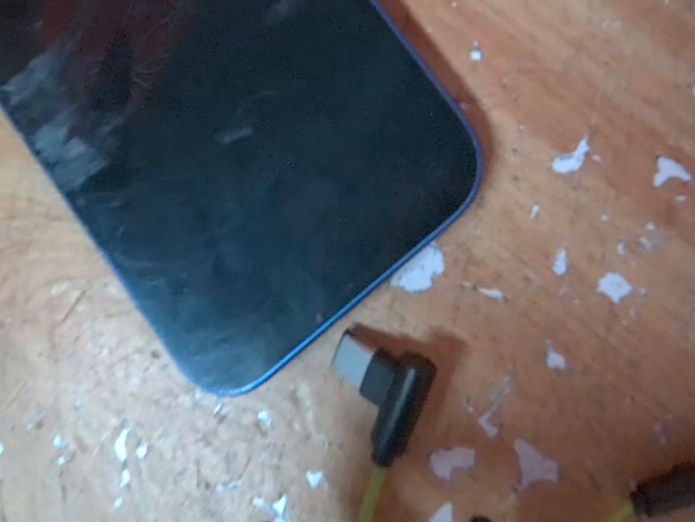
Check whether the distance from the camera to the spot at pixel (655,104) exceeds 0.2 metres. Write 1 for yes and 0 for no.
0
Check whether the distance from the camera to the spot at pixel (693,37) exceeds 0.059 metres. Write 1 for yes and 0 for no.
1
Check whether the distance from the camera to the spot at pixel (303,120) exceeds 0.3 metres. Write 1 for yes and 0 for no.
0
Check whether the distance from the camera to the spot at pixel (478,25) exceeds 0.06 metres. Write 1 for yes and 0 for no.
1
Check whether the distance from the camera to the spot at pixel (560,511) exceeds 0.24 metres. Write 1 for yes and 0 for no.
0
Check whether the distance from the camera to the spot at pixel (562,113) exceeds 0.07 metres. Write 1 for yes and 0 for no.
1
